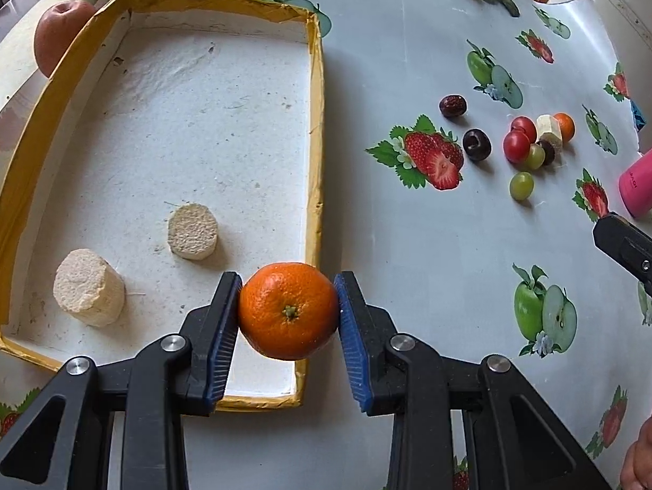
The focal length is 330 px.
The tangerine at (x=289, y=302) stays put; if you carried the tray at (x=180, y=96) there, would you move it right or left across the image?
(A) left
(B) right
B
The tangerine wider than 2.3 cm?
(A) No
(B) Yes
B
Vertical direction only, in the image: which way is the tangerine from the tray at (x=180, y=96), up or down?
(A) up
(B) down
B
